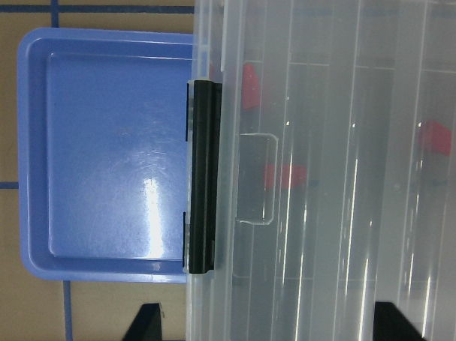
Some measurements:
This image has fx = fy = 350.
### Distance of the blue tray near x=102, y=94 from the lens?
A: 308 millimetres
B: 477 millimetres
B

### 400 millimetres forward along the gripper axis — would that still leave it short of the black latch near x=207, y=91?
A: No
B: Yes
A

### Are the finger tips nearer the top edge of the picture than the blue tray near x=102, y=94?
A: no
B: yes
A

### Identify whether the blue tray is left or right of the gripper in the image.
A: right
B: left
B

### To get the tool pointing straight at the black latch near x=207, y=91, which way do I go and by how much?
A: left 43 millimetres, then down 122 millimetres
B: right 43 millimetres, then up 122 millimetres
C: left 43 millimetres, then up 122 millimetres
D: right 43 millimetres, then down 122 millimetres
C

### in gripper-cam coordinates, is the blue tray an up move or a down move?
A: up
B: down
A

